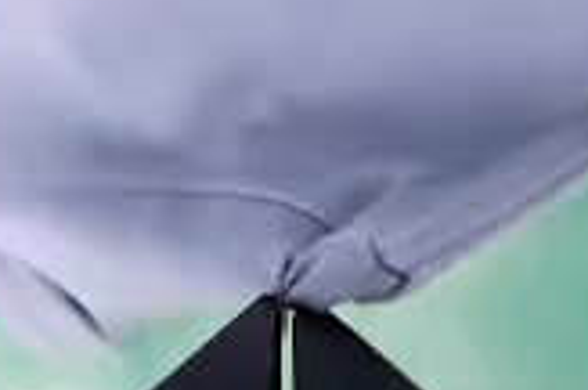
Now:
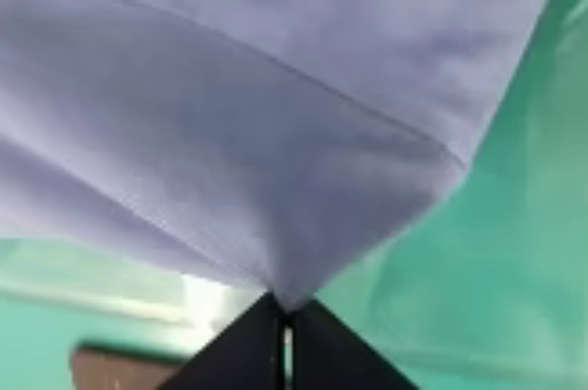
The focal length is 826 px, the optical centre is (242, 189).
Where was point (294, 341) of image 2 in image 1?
on the gripper
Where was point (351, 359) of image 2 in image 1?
on the gripper
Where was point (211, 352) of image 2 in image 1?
on the gripper
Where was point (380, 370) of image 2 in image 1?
on the gripper
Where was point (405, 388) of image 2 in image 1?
on the gripper
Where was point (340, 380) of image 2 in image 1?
on the gripper
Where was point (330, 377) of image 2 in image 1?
on the gripper
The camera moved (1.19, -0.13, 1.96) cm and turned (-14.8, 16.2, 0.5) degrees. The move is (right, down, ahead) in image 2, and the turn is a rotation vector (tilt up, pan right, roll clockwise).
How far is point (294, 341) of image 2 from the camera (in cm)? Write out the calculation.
Same point in image 1: it moves with the camera, so can't triangulate
Estimated depth: about 14.5 cm
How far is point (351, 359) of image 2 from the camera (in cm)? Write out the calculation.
Same point in image 1: it moves with the camera, so can't triangulate
Estimated depth: about 12.9 cm
